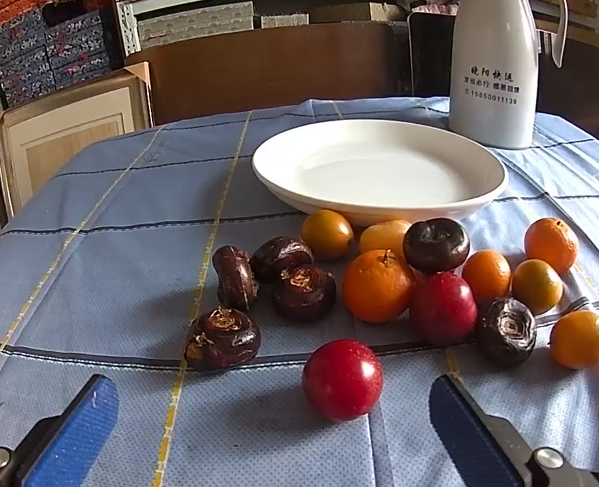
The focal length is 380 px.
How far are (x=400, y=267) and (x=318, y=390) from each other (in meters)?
0.09

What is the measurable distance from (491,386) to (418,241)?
0.10 m

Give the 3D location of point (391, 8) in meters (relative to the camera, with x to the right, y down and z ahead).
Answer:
(0.347, -0.859, 1.172)

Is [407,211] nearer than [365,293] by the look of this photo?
No

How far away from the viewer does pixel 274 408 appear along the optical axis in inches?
7.21

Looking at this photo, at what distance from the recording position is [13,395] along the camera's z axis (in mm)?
183

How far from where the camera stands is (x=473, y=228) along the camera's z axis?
0.31 metres

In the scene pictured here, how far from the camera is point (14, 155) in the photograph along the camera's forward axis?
3.538 feet

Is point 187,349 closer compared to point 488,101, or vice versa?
point 187,349

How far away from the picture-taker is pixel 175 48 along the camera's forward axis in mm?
1092

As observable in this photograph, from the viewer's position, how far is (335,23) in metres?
1.10

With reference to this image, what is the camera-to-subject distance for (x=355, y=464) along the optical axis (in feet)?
0.50

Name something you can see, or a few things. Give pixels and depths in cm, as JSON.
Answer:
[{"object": "empty white plate", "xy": [378, 169], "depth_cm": 41.0}, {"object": "white thermos jug", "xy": [495, 52], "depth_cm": 42.8}, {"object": "red fruit", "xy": [342, 379], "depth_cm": 16.1}]

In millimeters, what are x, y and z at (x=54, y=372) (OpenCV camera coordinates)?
(-161, 83, 201)

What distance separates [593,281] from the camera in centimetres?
24.3

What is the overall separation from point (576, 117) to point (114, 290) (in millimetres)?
1717

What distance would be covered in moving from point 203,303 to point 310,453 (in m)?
0.13

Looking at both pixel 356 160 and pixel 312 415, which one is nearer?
pixel 312 415
